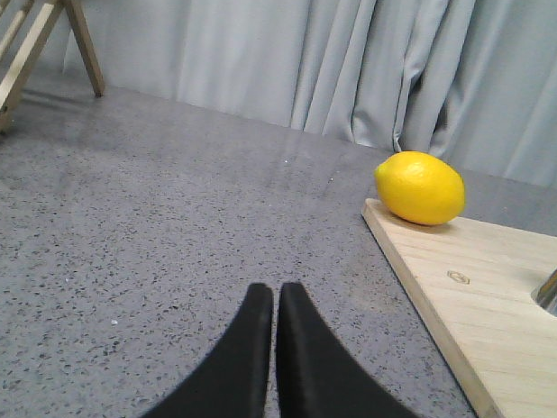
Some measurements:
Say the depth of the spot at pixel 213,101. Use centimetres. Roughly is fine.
75 centimetres
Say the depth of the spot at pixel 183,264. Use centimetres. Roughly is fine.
30 centimetres
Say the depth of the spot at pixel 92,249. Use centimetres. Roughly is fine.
29 centimetres
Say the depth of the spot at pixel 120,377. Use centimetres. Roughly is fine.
21 centimetres
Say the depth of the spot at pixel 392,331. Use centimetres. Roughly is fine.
29 centimetres
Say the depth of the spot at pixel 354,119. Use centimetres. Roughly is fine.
78 centimetres
